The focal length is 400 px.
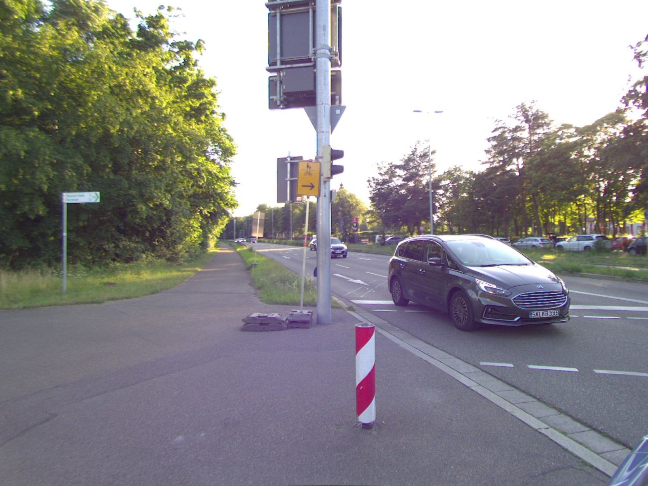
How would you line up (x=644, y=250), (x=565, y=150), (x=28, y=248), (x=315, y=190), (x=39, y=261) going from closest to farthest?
(x=315, y=190)
(x=39, y=261)
(x=28, y=248)
(x=644, y=250)
(x=565, y=150)

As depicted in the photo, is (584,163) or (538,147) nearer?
(584,163)

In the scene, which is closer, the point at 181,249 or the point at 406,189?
the point at 181,249

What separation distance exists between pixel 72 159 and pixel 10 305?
6.85 metres

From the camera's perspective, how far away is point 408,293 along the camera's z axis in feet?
29.7

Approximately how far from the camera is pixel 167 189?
774 inches

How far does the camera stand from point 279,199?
25.3ft

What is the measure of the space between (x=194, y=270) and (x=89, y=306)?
377 inches

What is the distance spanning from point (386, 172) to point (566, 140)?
2610 cm

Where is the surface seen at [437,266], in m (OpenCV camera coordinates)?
(2.21, 0.44, 7.76)

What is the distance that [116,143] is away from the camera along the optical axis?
1635 centimetres

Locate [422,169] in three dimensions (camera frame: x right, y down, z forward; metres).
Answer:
(13.85, -10.01, 56.11)

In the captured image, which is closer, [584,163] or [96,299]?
[96,299]

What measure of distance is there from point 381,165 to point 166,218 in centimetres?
4221

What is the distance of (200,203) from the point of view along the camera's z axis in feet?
80.9

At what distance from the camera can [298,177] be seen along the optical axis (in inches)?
293

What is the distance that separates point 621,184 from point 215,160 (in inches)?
1760

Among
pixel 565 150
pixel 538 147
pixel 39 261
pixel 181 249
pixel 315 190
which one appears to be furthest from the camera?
pixel 538 147

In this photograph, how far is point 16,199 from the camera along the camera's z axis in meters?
13.8

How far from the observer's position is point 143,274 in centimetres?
1512

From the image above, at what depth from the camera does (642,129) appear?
28.5 meters

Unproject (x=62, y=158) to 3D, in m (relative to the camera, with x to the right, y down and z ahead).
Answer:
(-8.58, -2.69, 13.39)

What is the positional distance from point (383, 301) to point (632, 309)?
17.2 feet
